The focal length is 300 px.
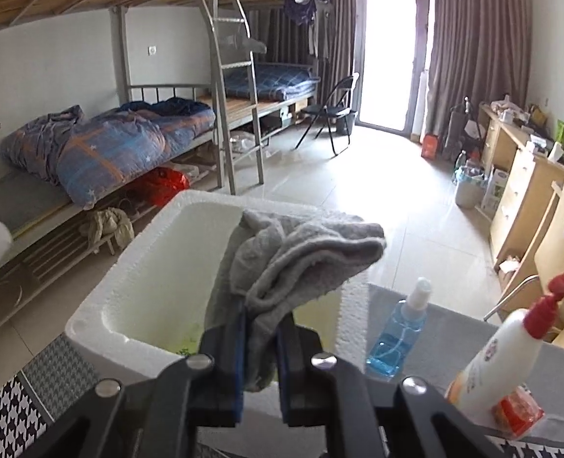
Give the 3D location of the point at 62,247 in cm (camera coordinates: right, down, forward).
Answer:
(-121.4, 10.7, 133.3)

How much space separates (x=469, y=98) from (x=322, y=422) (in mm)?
3636

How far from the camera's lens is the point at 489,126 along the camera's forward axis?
6.964ft

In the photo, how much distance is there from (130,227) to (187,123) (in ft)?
2.25

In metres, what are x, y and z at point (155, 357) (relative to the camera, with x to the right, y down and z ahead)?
(-0.064, 0.066, 0.133)

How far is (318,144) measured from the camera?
9.688 feet

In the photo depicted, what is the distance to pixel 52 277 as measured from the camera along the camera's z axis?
3.822 ft

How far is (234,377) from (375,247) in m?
0.07

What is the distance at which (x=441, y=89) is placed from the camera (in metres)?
2.74

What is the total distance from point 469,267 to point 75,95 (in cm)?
294.8

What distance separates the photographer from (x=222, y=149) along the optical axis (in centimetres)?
199.3

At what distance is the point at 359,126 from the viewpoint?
3571 millimetres

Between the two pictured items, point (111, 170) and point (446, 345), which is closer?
point (446, 345)

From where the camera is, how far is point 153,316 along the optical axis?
216mm

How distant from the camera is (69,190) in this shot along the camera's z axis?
1016mm

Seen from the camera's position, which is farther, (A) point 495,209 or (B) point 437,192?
(B) point 437,192

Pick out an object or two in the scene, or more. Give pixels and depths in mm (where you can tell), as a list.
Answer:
- open white polystyrene box [142, 299]: 202 mm
- small blue spray bottle [398, 329]: 259 mm
- red packet [517, 414]
- black folding chair [332, 109]: 2743 mm
- rumpled blue quilt [113, 143]: 1076 mm
- metal bunk bed [122, 56]: 1892 mm
